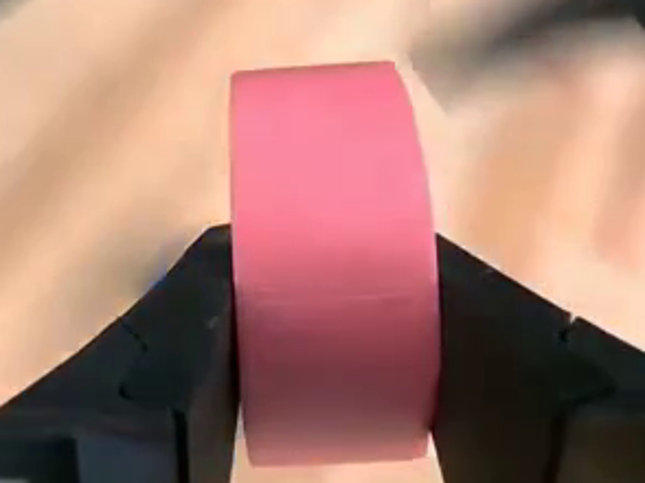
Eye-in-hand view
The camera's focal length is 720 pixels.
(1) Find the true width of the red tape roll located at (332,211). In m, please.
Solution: Approx. 0.024 metres.
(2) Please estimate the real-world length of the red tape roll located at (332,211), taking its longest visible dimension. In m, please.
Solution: Approx. 0.053 metres.
